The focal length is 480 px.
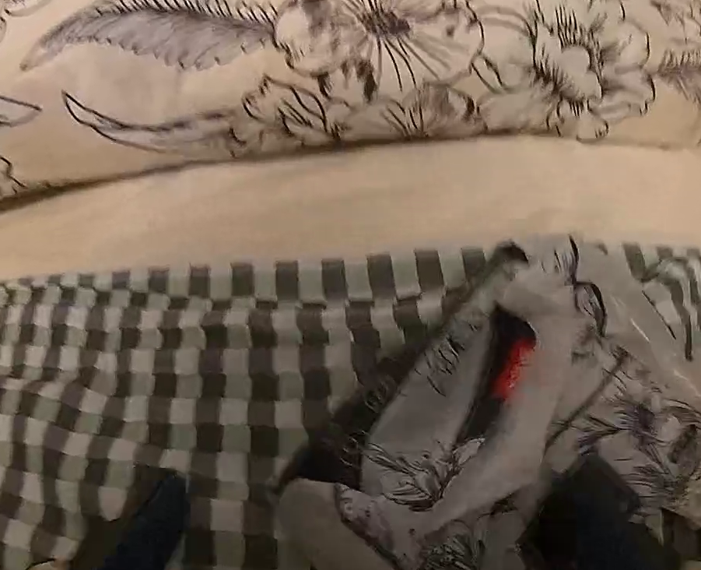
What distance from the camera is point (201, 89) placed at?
21.7 cm

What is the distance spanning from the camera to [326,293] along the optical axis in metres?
0.188

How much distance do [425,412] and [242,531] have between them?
71 mm

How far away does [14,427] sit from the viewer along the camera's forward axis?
0.468ft

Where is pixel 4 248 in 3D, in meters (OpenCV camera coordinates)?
(-0.197, -0.027, 0.222)

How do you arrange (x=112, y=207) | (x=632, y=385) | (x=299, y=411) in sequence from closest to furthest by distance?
(x=632, y=385) < (x=299, y=411) < (x=112, y=207)

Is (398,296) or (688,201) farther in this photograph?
(688,201)

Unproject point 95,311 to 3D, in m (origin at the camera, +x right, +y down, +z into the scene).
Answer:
(-0.110, 0.009, 0.186)

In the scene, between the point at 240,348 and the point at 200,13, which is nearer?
the point at 240,348

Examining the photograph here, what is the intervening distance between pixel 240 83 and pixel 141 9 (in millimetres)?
69

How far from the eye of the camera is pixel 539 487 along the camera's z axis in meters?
0.082

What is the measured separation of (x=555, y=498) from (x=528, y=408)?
2.0 centimetres

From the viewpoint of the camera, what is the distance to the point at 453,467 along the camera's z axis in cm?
8.5

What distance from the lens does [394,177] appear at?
0.248m

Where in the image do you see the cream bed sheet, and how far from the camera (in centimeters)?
(311,213), 22.7 centimeters

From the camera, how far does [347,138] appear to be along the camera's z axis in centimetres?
26.0

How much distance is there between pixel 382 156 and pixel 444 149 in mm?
37

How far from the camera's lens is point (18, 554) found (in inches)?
4.36
